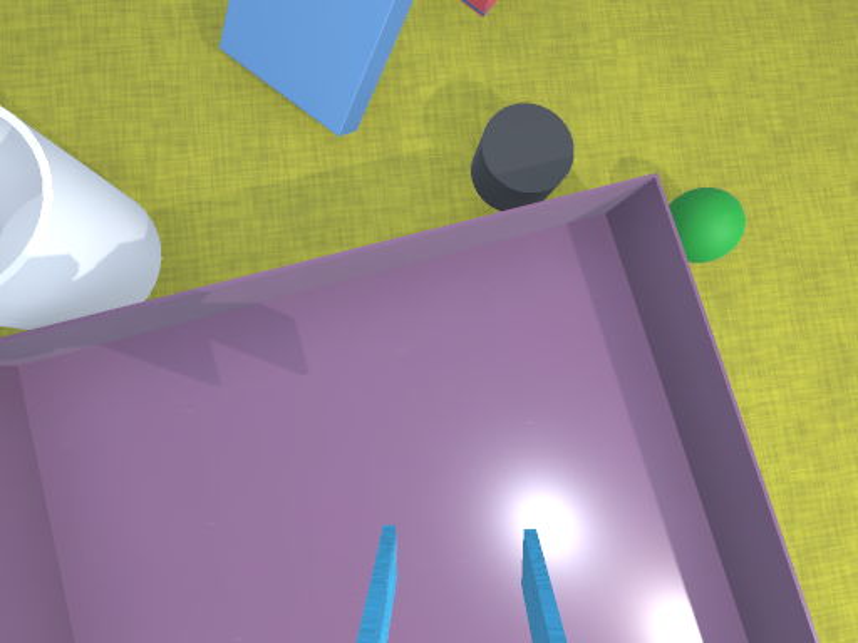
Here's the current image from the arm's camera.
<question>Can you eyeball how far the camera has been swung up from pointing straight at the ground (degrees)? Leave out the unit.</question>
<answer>9</answer>
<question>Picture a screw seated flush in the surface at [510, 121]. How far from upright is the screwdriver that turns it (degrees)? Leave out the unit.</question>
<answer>0</answer>
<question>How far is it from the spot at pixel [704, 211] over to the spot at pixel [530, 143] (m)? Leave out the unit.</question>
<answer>0.09</answer>
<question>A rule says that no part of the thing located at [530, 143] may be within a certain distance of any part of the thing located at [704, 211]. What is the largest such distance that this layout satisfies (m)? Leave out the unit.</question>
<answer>0.06</answer>
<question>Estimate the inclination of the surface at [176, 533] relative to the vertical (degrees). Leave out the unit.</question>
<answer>90</answer>
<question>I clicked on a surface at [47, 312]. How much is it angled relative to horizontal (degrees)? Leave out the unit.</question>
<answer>90</answer>
